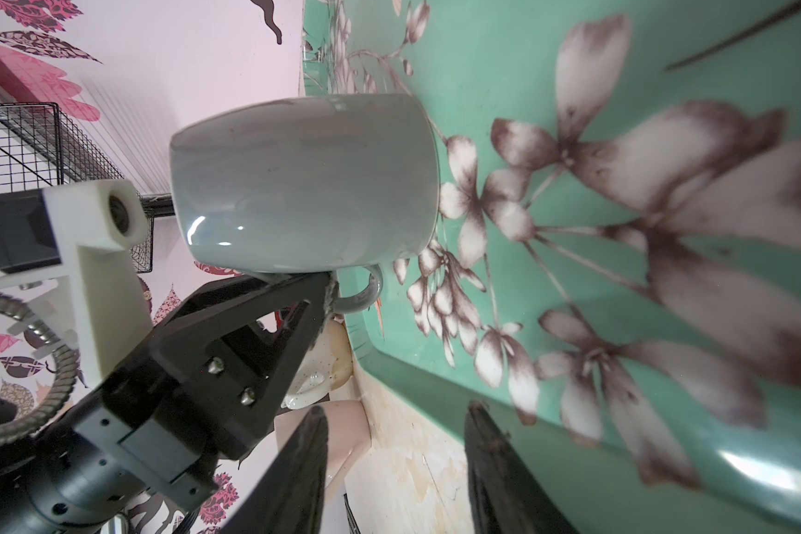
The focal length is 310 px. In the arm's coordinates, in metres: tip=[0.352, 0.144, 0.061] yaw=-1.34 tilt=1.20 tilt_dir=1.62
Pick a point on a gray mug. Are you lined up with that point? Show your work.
Gray mug: at (306, 179)
Spot straight below the gripper: (520, 382)
Gap right in the image ≈ -0.059 m
Gap up in the image ≈ 0.062 m
Image right, in the arm's axes = (cos(yaw), sin(yaw)) = (cos(-1.34), sin(-1.34)) = (0.229, -0.973)
Image up, in the arm's axes = (-sin(yaw), cos(yaw)) = (0.973, 0.229)
Move = gap right × image right + gap up × image up = -0.059 × (0.229, -0.973) + 0.062 × (0.973, 0.229) = (0.047, 0.072) m
Goal = tip + move = (0.352, 0.144) + (0.047, 0.072) = (0.399, 0.216) m
Length of the move = √(0.047² + 0.072²) = 0.086 m
Lined up (within 0.02 m)? 0.086 ≥ 0.02, so no
